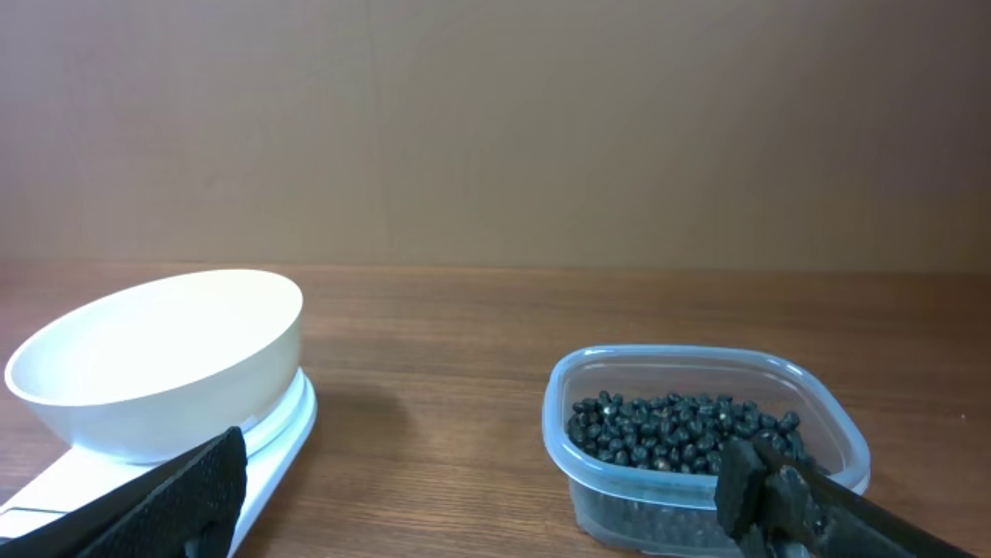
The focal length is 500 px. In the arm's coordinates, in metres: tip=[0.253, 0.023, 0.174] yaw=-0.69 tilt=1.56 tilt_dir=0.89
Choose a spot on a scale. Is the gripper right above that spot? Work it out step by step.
Scale: pixel (64, 489)
Spot straight below the gripper: below the picture
Gap right in the picture ≈ -0.272 m
Gap up in the picture ≈ 0.149 m
Picture right, in the arm's axes = (cos(yaw), sin(yaw)) = (cos(-0.69), sin(-0.69)) = (0.771, -0.637)
Picture up, in the arm's axes = (-sin(yaw), cos(yaw)) = (0.637, 0.771)
Move = gap right × picture right + gap up × picture up = -0.272 × (0.771, -0.637) + 0.149 × (0.637, 0.771) = (-0.115, 0.288) m
Target = tip + move = (0.253, 0.023) + (-0.115, 0.288) = (0.138, 0.311) m
Distance to move = √((-0.115)² + 0.288²) = 0.310 m
Lined up (within 0.02 m)? 0.310 ≥ 0.02, so no
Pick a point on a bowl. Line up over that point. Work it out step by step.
Bowl: pixel (160, 366)
Spot straight below the gripper: below the picture
Gap right in the picture ≈ -0.260 m
Gap up in the picture ≈ 0.242 m
Picture right, in the arm's axes = (cos(yaw), sin(yaw)) = (cos(-0.69), sin(-0.69)) = (0.771, -0.637)
Picture up, in the arm's axes = (-sin(yaw), cos(yaw)) = (0.637, 0.771)
Move = gap right × picture right + gap up × picture up = -0.260 × (0.771, -0.637) + 0.242 × (0.637, 0.771) = (-0.046, 0.352) m
Target = tip + move = (0.253, 0.023) + (-0.046, 0.352) = (0.207, 0.375) m
Distance to move = √((-0.046)² + 0.352²) = 0.355 m
Lined up before the move (within 0.02 m)? 0.355 ≥ 0.02, so no
